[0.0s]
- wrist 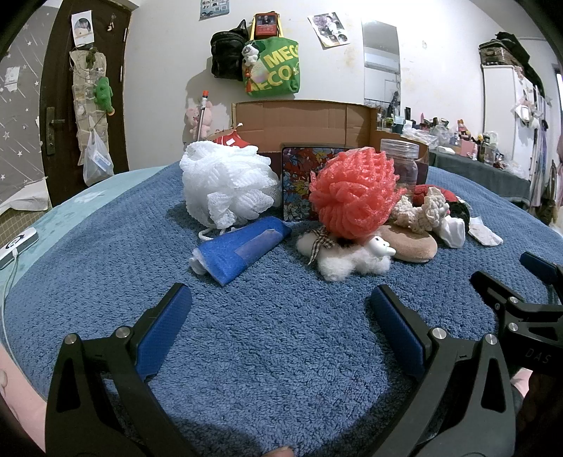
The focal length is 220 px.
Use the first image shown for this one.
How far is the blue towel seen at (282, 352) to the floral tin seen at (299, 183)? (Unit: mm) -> 135mm
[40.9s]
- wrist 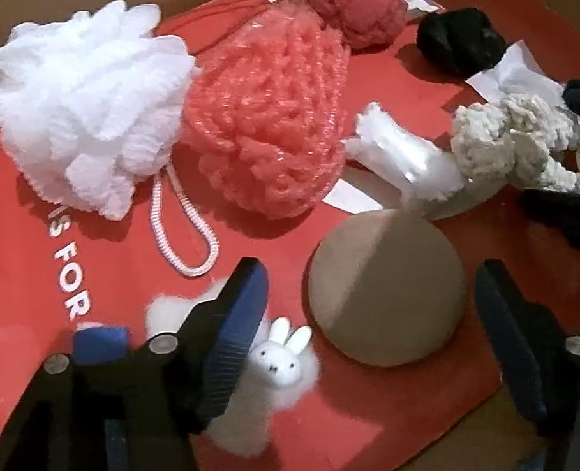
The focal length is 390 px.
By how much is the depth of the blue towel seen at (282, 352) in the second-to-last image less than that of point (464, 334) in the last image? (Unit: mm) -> 44mm
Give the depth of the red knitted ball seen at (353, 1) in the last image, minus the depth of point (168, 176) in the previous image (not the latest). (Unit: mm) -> -184mm
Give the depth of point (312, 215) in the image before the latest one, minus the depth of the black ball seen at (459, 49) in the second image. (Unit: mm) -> 44mm
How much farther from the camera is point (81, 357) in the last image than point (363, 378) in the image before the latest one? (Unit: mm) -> 63mm
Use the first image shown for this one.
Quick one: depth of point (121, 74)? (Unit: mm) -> 995mm
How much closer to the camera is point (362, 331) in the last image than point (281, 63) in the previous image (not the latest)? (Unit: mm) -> 849mm
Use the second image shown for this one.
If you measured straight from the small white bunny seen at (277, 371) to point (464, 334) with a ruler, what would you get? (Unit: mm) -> 64mm
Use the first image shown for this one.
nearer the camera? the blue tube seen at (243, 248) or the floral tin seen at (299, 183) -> the blue tube
